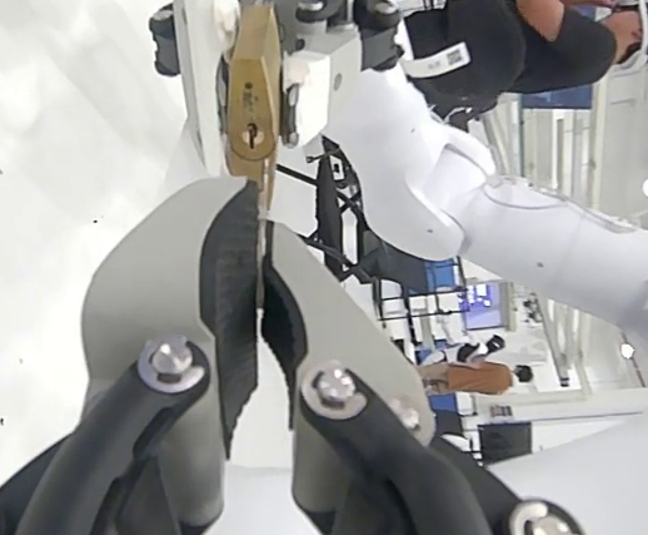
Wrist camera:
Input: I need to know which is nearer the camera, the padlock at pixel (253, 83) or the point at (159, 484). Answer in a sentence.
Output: Of the point at (159, 484) and the padlock at pixel (253, 83), the one nearer the lens is the point at (159, 484).
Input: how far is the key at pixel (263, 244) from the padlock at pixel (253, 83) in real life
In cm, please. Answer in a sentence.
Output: From the padlock at pixel (253, 83) to the key at pixel (263, 244) it is 4.2 cm.
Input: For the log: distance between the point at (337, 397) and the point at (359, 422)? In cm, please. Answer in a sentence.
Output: The real-world distance between the point at (337, 397) and the point at (359, 422) is approximately 0.6 cm.
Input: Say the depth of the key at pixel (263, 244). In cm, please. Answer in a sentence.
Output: The distance between the lens and the key at pixel (263, 244) is 12.2 cm.
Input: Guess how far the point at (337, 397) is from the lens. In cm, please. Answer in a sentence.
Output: Seen from the camera, the point at (337, 397) lies at a depth of 8.9 cm.
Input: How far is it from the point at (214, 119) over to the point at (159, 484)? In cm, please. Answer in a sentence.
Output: The direct distance between the point at (214, 119) and the point at (159, 484) works out to 11.4 cm.
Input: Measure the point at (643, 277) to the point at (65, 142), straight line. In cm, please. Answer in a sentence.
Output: The distance separating the point at (643, 277) and the point at (65, 142) is roughly 47.7 cm.
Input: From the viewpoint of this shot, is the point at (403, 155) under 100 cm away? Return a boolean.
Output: True
